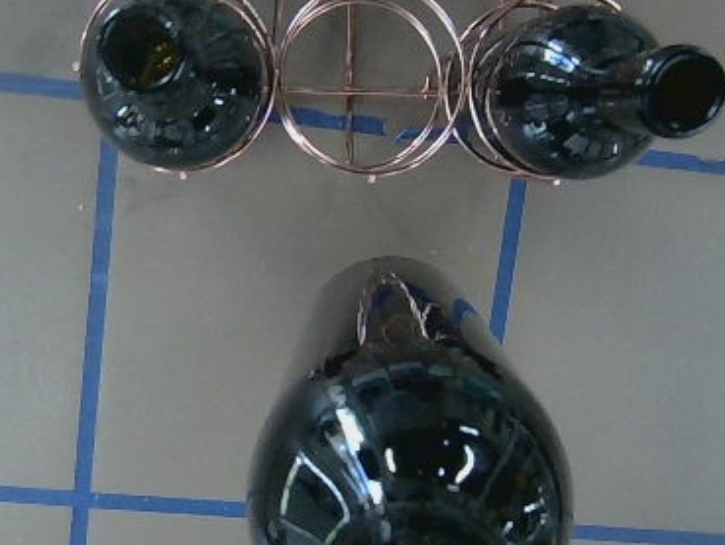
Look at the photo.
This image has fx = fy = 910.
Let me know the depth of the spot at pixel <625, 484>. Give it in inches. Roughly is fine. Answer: About 23 in.
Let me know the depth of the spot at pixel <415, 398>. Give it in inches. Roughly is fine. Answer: About 7 in.
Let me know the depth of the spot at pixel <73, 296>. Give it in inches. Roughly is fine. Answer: About 21 in.
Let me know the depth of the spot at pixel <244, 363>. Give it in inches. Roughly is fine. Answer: About 21 in.
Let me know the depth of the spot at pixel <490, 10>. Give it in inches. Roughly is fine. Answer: About 21 in.
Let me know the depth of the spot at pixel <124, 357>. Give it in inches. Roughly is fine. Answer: About 21 in.
